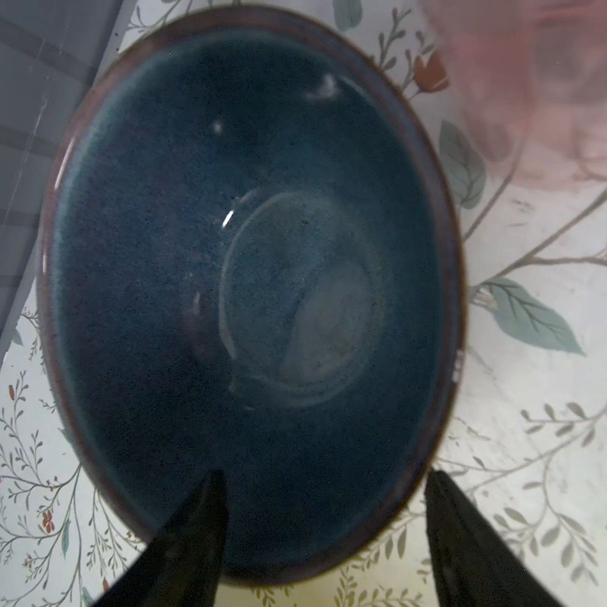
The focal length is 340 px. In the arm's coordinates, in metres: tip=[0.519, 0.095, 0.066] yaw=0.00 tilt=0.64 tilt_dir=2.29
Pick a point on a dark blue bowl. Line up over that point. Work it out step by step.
Dark blue bowl: pixel (253, 276)
Going straight down, the gripper lands at: (324, 490)
Error right in the picture ~ -0.052 m
Error up in the picture ~ 0.059 m
Picture right, in the arm's axes = (cos(yaw), sin(yaw)) = (cos(0.00), sin(0.00)) = (1.000, 0.000)
Picture up, in the arm's axes = (-sin(yaw), cos(yaw)) = (0.000, 1.000)
Move = error right * picture right + error up * picture up = -0.052 * (1.000, 0.000) + 0.059 * (0.000, 1.000) = (-0.052, 0.059) m
Target = tip + move = (0.519, 0.095) + (-0.052, 0.059) = (0.467, 0.154) m
Distance to move = sqrt((-0.052)**2 + 0.059**2) = 0.079 m
Already lined up (within 0.02 m)? 0.079 >= 0.02, so no
